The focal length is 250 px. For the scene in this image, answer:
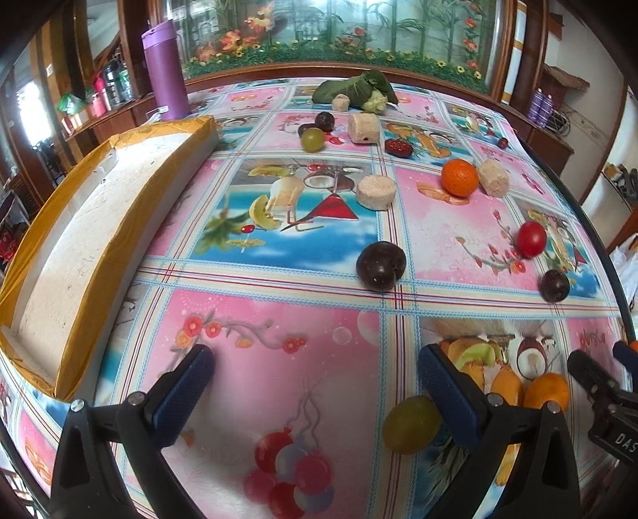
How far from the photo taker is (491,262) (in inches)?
5.70

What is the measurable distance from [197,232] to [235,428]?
13.1 cm

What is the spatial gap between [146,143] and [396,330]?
1.139ft

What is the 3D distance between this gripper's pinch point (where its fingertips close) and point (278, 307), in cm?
2.6

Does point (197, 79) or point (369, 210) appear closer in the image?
point (369, 210)

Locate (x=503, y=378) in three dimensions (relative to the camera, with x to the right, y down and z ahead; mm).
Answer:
(106, 58, 99)

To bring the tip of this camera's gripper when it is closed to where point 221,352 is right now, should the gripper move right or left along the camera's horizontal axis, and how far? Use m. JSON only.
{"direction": "left", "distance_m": 0.047}

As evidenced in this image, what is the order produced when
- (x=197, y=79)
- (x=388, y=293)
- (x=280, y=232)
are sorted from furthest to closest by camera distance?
(x=197, y=79), (x=280, y=232), (x=388, y=293)

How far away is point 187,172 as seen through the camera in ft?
0.607

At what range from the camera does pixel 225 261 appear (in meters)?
0.145

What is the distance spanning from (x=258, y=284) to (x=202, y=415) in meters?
0.077

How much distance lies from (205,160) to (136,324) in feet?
0.595

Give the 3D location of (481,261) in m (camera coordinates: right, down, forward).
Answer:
(0.118, -0.010, 0.145)

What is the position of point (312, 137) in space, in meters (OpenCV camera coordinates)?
(-0.002, -0.131, 0.207)

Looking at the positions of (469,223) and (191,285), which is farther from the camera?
(469,223)

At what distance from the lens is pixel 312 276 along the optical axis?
139 millimetres

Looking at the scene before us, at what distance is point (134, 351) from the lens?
109mm

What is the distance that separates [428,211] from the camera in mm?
172

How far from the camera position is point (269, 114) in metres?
0.298

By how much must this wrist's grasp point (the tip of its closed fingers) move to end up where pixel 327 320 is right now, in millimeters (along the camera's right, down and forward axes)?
(6, -12, -7)

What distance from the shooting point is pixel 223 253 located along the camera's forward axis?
149 mm

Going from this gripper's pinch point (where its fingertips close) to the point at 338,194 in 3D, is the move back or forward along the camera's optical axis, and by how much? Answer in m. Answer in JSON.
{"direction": "forward", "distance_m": 0.050}

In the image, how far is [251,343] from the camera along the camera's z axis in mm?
116

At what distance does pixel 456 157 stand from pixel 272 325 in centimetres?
28.0

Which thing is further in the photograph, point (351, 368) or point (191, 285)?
point (191, 285)

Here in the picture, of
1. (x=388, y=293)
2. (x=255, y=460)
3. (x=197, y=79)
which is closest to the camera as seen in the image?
(x=255, y=460)

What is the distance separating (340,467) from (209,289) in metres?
0.116
